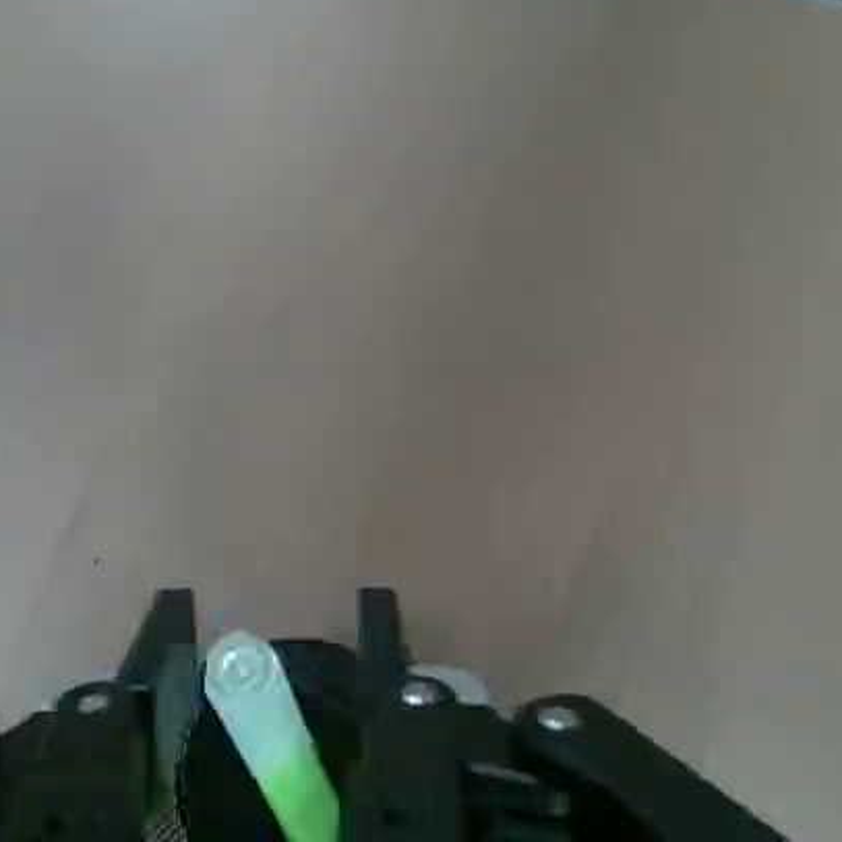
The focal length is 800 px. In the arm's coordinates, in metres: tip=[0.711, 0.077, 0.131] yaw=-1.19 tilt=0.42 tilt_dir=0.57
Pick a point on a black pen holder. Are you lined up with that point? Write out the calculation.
Black pen holder: pixel (226, 785)
Going straight down, the gripper lands at: (333, 613)
Error right in the picture ≈ -0.032 m
Error up in the picture ≈ -0.050 m
Picture right, in the arm's axes = (cos(yaw), sin(yaw)) = (cos(-1.19), sin(-1.19)) = (0.372, -0.928)
Picture up, in the arm's axes = (-sin(yaw), cos(yaw)) = (0.928, 0.372)
Move = error right · picture right + error up · picture up = -0.032 · (0.372, -0.928) + (-0.050) · (0.928, 0.372) = (-0.058, 0.011) m
Target = tip + move = (0.711, 0.077) + (-0.058, 0.011) = (0.653, 0.088) m
Distance to move = √((-0.058)² + 0.011²) = 0.059 m
Lined up (within 0.02 m)? 0.059 ≥ 0.02, so no
